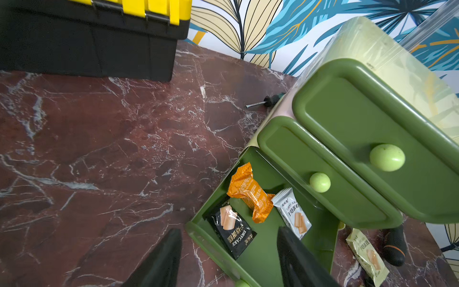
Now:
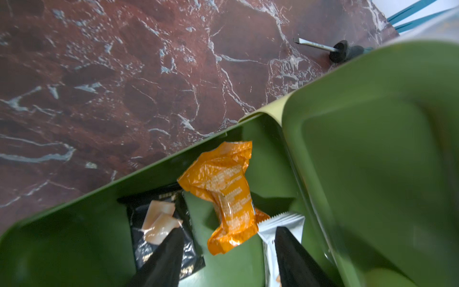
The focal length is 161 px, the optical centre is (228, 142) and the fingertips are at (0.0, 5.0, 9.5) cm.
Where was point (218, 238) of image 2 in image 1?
[256, 216]
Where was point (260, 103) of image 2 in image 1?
[243, 144]
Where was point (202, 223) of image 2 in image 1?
[245, 215]
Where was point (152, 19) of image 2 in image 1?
[179, 130]
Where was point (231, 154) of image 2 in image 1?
[243, 172]
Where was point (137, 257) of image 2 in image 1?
[224, 240]
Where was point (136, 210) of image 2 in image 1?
[215, 215]
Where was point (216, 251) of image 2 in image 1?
[258, 221]
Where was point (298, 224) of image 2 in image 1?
[291, 191]
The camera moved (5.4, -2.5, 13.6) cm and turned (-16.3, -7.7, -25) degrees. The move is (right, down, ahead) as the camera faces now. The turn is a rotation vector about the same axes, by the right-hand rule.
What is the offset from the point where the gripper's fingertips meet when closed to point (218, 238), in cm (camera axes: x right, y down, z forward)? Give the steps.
In image 1: (256, 216)
Lens distortion: small
With the camera's turn undone = (256, 216) rotated by (16.3, 7.7, 25) degrees = (252, 177)
Shift in y = 177 - 238 = -61 px
Pixels from centre = 177 - 142 = 35 px
Depth = (focal length · move down - pixels from centre · move ahead) / shift = (161 · (-2.5) - 35 · 13.6) / (-61) = (-402.5 - 476) / (-61) = -878.5 / (-61) = 14.4 cm
Right of the camera ≈ -0.9 cm
Down from the camera ≈ 8.0 cm
From the fingertips = (right, down, depth) - fingertips = (-0.9, 8.0, 14.4) - (0.0, 5.0, 9.5) = (-0.9, 3.0, 4.9) cm
Would closing now pinch that exact spot? no
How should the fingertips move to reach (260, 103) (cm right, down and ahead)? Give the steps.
In image 1: (243, 144)
Lens distortion: small
With the camera's turn undone = (243, 144) rotated by (16.3, 7.7, 25) degrees = (273, 110)
Shift in x = 273 - 260 = 13 px
Pixels from centre = 273 - 228 = 45 px
Depth = (focal length · move right - pixels from centre · move ahead) / shift = (161 · 5.4 - 45 · 13.6) / 13 = (869.4 - 612) / 13 = 257.4 / 13 = 19.8 cm
Right of the camera ≈ 4.0 cm
Down from the camera ≈ -4.5 cm
From the fingertips = (right, down, depth) - fingertips = (4.0, -4.5, 19.8) - (0.0, 5.0, 9.5) = (4.0, -9.5, 10.3) cm
Would closing now pinch that exact spot? no
